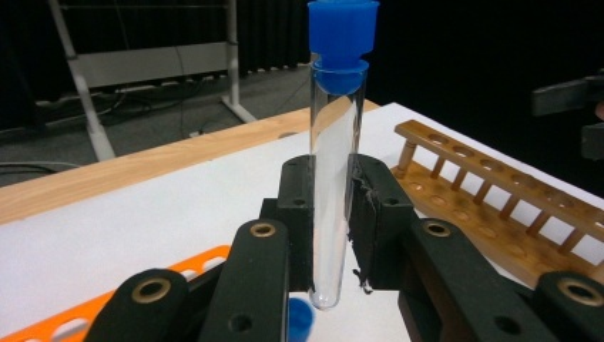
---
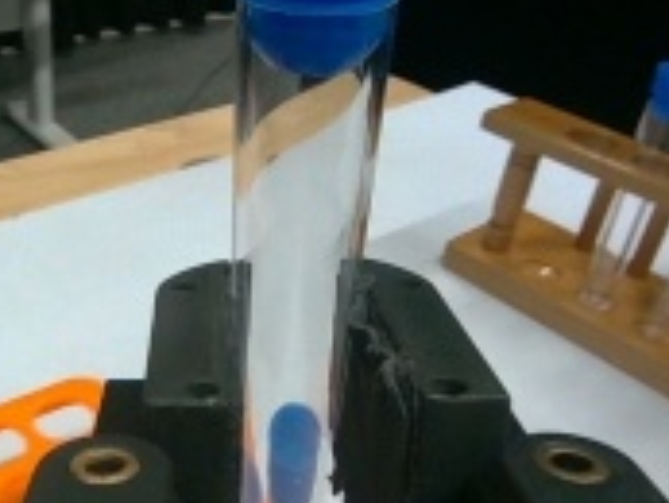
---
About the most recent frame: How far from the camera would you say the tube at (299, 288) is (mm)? The camera sees the tube at (299, 288) at a depth of 77 mm.
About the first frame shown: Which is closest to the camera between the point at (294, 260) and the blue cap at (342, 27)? Looking at the point at (294, 260) and the blue cap at (342, 27), the camera sits closer to the blue cap at (342, 27).
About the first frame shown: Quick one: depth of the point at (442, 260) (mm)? The estimated depth of the point at (442, 260) from the camera is 61 mm.
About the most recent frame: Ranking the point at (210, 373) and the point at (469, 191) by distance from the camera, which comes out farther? Between the point at (210, 373) and the point at (469, 191), the more distant from the lens is the point at (469, 191).
